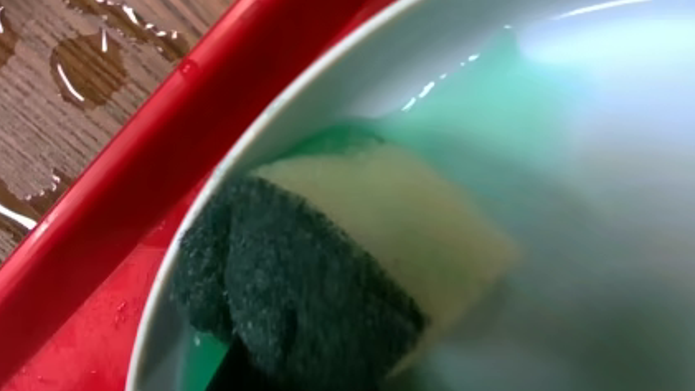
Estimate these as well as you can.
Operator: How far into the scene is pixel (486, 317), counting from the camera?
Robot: 4.0 inches
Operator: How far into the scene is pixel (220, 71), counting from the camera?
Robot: 3.2 inches
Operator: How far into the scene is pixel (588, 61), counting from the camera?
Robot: 3.5 inches
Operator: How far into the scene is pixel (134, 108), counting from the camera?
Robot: 3.9 inches
